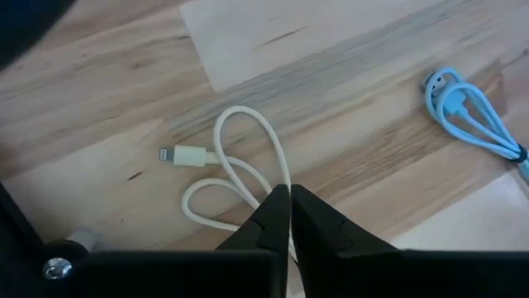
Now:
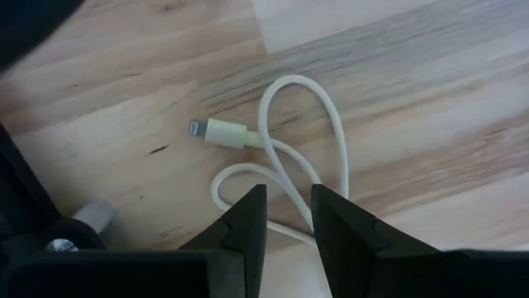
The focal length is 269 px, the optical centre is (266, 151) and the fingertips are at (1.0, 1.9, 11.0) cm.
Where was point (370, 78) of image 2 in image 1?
[294, 103]
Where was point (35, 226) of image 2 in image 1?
[27, 255]
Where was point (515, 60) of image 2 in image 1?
[394, 79]
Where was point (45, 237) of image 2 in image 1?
[40, 260]
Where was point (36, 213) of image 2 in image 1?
[27, 244]
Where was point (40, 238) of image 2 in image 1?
[34, 263]
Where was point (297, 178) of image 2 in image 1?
[252, 186]
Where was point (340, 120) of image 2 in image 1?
[277, 136]
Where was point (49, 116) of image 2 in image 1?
[37, 158]
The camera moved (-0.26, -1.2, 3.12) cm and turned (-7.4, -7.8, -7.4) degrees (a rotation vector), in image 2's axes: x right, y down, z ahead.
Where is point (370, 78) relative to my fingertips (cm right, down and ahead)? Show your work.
In image 1: (294, 103)
Lens distortion: small
Corrected for the turn = (294, 103) rotated by (7.4, 7.8, 7.4) degrees = (342, 71)
Parallax in x = 342 − 370 = -28 px
Pixels from centre = 342 − 266 = 76 px
Depth = (focal length × move right − pixels from centre × move ahead) / parallax = (269 × (-0.26) − 76 × 3.12) / (-28) = (-69.94 − 237.12) / (-28) = -307.06 / (-28) = 11.0 cm
Right of the camera = (x − centre x) × depth / focal length = (370 − 266) × 11.0 / 269 = 4.3 cm
Down from the camera = (y − centre y) × depth / focal length = (78 − 151) × 11.0 / 269 = -3.0 cm
From the fingertips = (right, down, depth) − fingertips = (4.3, -3.0, 11.0) − (1.0, 1.9, 11.0) = (3.3, -4.9, 0.0) cm
Between the fingers? no
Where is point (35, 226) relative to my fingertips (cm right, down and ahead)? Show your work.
In image 1: (27, 255)
Lens distortion: small
Corrected for the turn = (27, 255) rotated by (7.4, 7.8, 7.4) degrees = (84, 184)
Parallax in x = 84 − 35 = 49 px
Pixels from centre = 84 − 266 = -182 px
Depth = (focal length × move right − pixels from centre × move ahead) / parallax = (269 × (-0.26) − (-182) × 3.12) / 49 = (-69.94 − (-567.84)) / 49 = 497.9 / 49 = 10.2 cm
Right of the camera ≈ -8.9 cm
Down from the camera ≈ 2.9 cm
From the fingertips = (right, down, depth) − fingertips = (-8.9, 2.9, 10.2) − (1.0, 1.9, 11.0) = (-9.9, 1.0, -0.8) cm
Between the fingers? no
